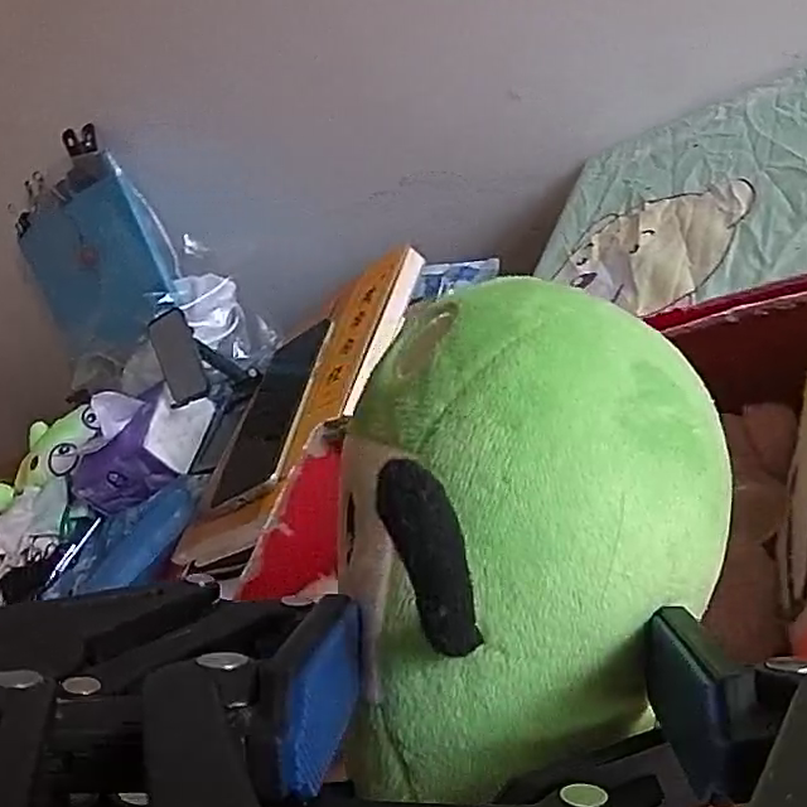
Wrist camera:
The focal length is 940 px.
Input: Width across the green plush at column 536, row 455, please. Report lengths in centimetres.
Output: approximately 6.1 cm
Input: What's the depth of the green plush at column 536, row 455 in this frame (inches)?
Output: approximately 5.3 in
